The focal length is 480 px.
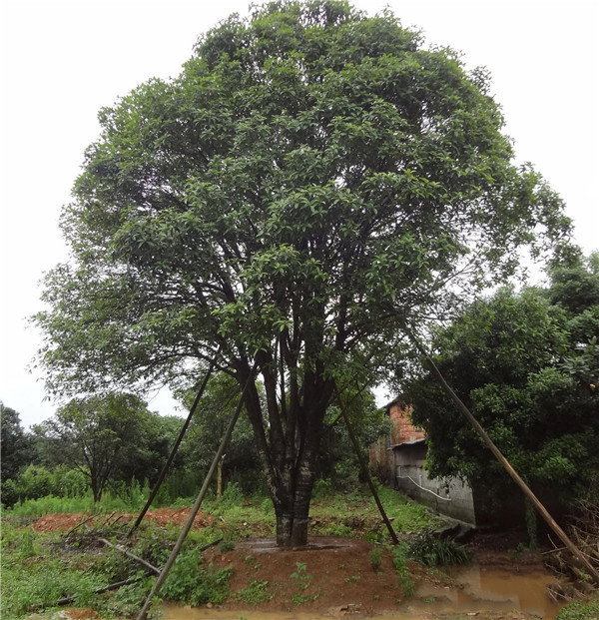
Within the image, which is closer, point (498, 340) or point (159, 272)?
point (159, 272)

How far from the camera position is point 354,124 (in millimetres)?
7105

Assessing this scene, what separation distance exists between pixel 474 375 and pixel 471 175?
5.44 meters

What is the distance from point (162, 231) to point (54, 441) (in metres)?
17.3

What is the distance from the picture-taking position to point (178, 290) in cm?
838

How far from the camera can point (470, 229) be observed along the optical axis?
28.1 ft

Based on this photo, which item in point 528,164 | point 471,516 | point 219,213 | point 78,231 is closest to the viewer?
point 219,213

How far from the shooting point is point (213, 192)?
6.88 m

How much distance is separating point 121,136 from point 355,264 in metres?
4.91

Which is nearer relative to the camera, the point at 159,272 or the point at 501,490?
the point at 159,272

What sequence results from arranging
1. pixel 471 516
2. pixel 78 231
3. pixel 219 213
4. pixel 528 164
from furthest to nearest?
pixel 471 516 → pixel 78 231 → pixel 528 164 → pixel 219 213

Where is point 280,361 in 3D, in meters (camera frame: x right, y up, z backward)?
(-0.40, -1.08, -9.93)

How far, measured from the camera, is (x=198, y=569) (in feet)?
26.9

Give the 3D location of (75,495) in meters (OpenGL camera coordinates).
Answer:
(-10.31, -8.54, -21.98)

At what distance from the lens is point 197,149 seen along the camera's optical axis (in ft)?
27.5

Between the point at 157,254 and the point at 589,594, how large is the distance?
8.02 m

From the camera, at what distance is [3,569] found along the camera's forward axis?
9.40 m

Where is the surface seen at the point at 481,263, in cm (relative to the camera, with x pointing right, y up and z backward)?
(344, 89, -902)

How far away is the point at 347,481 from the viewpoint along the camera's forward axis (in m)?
22.1

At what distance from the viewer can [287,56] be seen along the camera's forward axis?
27.8ft

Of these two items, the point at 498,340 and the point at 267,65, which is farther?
the point at 498,340

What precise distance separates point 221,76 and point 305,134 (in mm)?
1839

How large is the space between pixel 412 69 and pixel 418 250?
3220 millimetres
